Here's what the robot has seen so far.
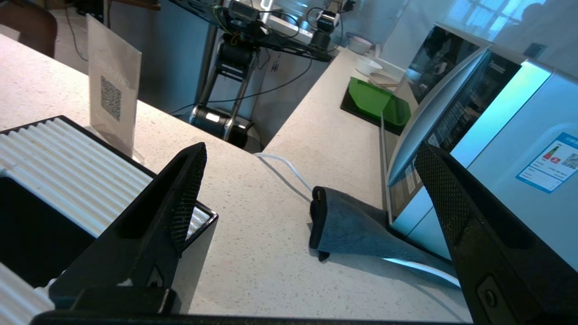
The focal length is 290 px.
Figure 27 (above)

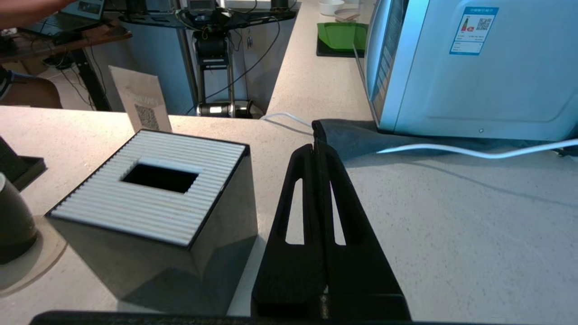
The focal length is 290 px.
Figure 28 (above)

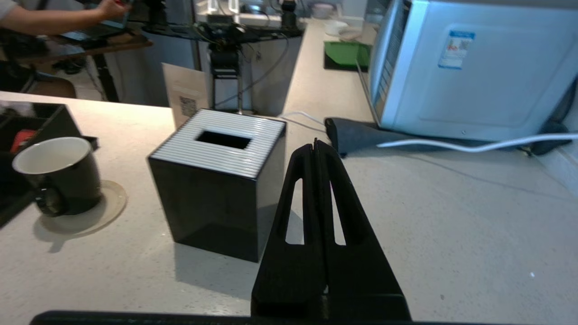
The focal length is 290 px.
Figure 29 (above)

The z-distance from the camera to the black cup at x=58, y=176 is 38.5 cm.
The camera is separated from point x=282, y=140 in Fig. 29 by 38.4 cm.
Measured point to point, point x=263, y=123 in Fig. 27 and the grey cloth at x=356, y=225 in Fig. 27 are 128.7 cm apart.
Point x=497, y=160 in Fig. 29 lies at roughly 61.3 cm from the camera.
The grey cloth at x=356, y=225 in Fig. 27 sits 37.4 cm from the camera.
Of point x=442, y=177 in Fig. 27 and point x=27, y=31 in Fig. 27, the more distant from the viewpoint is point x=27, y=31 in Fig. 27.
